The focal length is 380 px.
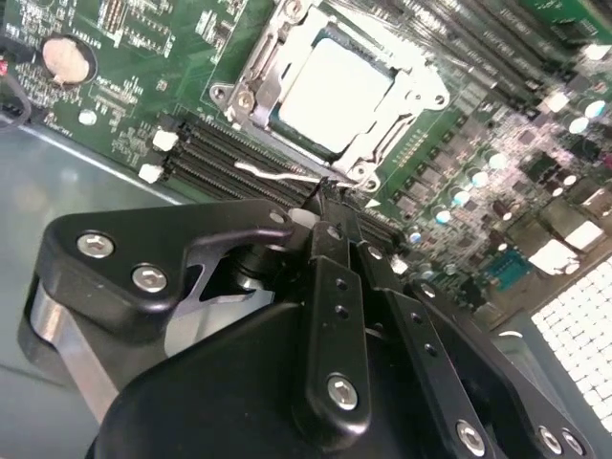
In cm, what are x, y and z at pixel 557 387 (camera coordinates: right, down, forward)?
(12.8, 8.1, 18.9)

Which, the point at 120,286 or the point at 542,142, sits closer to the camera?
the point at 120,286

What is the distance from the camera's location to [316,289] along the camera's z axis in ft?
0.282

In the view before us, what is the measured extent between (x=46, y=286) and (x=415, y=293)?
0.304ft

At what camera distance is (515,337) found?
0.718 feet

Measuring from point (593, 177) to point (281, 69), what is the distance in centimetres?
17.7

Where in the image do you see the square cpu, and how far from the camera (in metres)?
(334,89), 0.177 metres

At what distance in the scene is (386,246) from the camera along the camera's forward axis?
230 mm

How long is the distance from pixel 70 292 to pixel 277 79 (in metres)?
0.138

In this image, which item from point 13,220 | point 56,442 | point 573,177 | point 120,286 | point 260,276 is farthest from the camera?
point 56,442

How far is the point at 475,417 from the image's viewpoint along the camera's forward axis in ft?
0.228

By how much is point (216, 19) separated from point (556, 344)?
23.5 centimetres

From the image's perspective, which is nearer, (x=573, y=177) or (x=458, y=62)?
(x=458, y=62)

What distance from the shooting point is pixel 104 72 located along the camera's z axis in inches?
7.09

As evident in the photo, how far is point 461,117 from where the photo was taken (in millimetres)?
192

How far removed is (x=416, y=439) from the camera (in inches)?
2.65

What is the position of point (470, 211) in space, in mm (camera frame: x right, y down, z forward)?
(98, -9, 222)

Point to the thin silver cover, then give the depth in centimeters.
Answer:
(383, 143), 19.5 centimeters

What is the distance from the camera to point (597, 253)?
0.201 metres
